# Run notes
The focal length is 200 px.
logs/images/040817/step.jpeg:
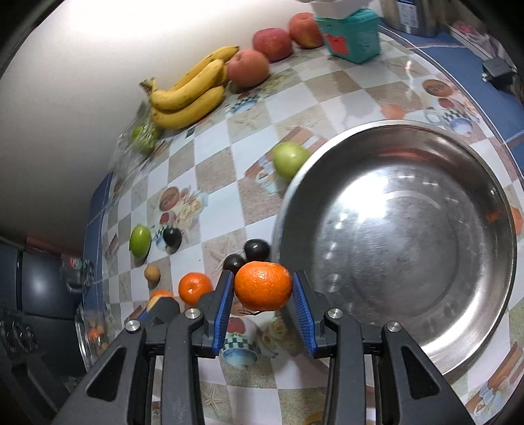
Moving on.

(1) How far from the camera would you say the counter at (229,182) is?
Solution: 25.3 cm
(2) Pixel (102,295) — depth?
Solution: 38.2 cm
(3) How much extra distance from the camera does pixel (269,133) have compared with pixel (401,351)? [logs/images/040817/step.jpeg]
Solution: 19.3 cm
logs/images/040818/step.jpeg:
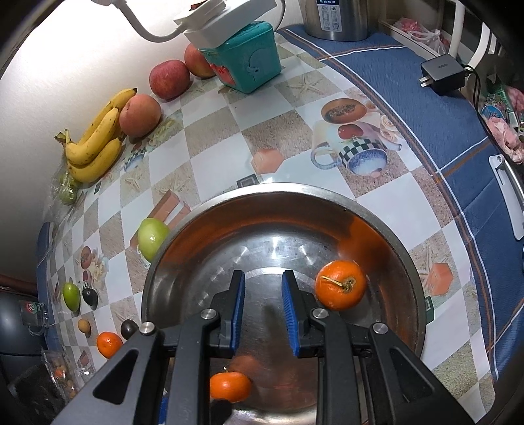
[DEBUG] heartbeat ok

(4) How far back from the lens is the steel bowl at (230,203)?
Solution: 15.7 cm
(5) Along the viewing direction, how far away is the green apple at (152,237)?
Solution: 17.0 cm
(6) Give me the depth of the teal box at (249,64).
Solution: 18.4 cm
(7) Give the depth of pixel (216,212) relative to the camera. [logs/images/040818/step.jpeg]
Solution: 16.2 cm
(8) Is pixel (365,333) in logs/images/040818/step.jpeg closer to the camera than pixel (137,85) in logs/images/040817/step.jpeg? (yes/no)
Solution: yes
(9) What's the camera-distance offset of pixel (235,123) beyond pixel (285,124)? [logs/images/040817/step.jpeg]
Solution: 4.3 cm
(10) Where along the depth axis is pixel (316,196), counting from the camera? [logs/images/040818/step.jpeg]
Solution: 13.6 cm
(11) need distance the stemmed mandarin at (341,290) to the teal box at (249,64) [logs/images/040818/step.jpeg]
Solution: 25.3 cm
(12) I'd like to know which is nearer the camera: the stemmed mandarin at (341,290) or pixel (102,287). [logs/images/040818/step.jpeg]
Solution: the stemmed mandarin at (341,290)
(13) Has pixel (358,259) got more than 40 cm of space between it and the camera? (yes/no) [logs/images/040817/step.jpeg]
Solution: no
